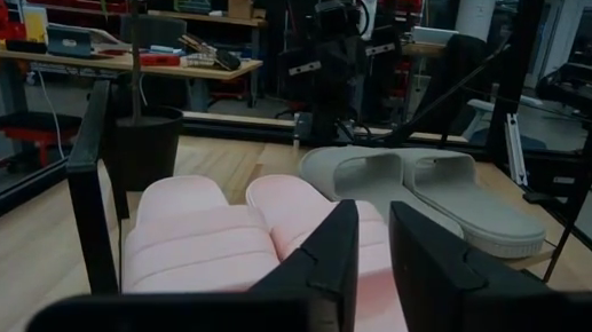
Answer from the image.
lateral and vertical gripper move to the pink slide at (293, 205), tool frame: Left 5.4 cm, then down 10.4 cm.
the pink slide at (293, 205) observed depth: 34.5 cm.
